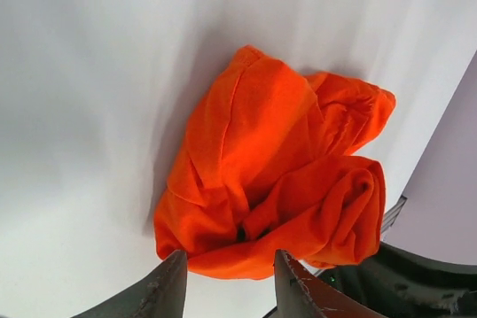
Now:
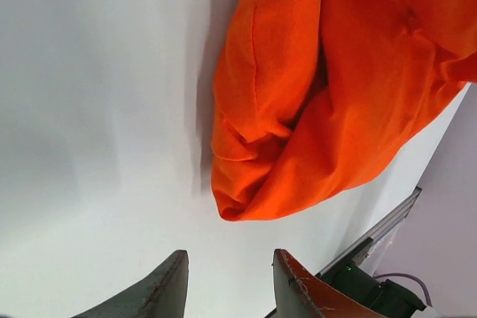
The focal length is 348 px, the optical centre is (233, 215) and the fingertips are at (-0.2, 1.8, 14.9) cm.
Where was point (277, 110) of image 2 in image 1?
[238, 167]
